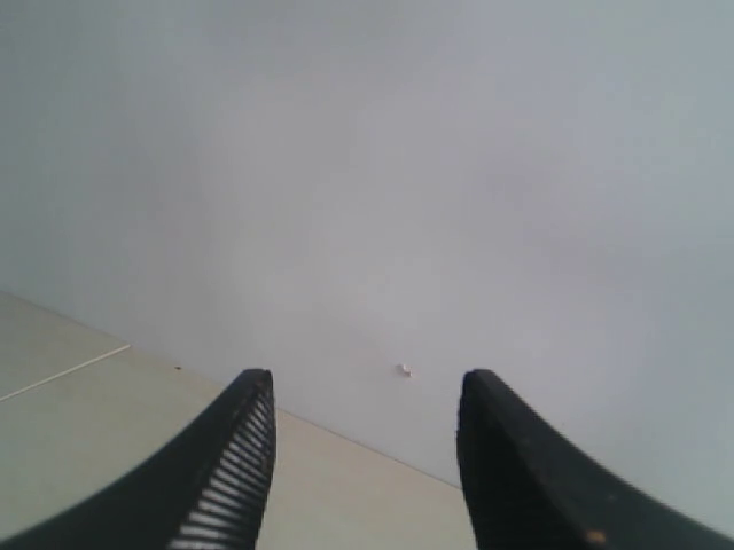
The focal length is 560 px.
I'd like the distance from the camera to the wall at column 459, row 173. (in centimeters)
54.1 centimeters
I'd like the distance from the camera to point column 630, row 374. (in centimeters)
51.9 centimeters
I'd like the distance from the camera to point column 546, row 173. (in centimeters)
50.2 centimeters
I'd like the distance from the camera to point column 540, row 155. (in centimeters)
49.9 centimeters
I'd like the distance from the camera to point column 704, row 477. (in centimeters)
51.1 centimeters
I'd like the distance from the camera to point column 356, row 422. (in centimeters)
70.4 centimeters
